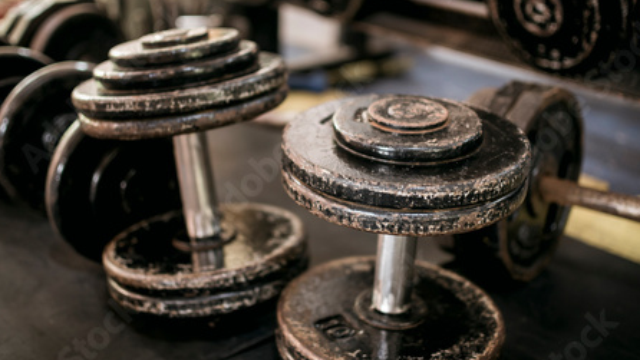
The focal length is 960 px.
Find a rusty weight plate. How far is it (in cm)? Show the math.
Position in the image: (403, 178)
Edge pixels: (283, 167), (524, 181)
Size in pixels = √((524 − 283)² + (181 − 167)²) = 241 px
Actual size ≈ 21.9 cm
Distance = focal length × actual size ÷ size in pixels = 960 × 21.9 ÷ 241 = 87.2 cm
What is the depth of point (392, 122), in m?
0.90
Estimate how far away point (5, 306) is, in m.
1.15
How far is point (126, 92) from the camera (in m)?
1.01
